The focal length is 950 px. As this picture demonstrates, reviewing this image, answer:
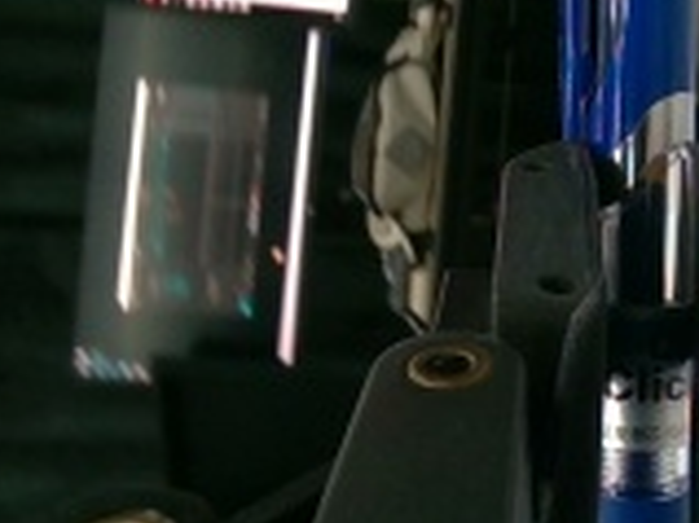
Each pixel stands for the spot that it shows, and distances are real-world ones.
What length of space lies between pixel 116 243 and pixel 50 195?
1.997 ft

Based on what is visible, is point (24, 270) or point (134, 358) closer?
point (134, 358)

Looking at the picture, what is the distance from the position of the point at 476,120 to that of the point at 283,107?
412 millimetres

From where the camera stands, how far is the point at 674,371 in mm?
97

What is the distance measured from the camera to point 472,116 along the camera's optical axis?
3.873 feet

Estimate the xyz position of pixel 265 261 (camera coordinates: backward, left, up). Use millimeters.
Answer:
(-1590, 121, 2)

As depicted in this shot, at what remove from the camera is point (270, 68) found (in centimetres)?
146.8

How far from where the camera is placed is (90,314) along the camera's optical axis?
1.665 m

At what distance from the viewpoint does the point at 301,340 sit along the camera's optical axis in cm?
162.2

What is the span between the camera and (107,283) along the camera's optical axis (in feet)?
5.393

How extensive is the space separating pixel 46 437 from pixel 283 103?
3.662 feet

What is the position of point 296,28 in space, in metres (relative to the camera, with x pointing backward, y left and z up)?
(-1.309, 0.064, 0.312)

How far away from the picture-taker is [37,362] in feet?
7.337

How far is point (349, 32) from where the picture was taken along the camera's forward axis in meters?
1.304

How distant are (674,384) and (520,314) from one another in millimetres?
28

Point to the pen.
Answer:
(630,19)
